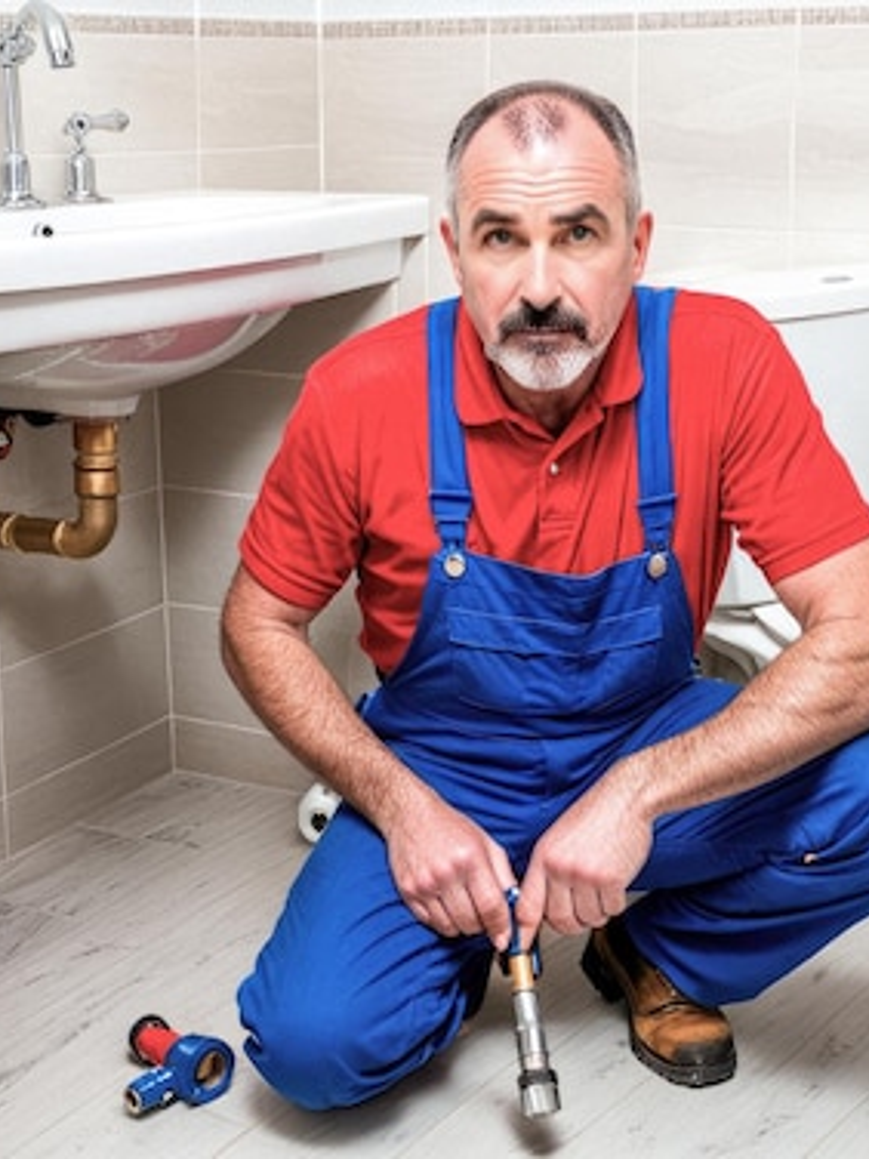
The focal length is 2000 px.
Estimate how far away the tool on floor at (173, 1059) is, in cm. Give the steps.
Edges: (129, 1057), (236, 1057)
Real span ≈ 10.3 cm
Apparent span = 236 - 129 = 107 px
Depth = focal length * real span / apparent span = 2000 * 10.3 / 107 = 192.5 cm
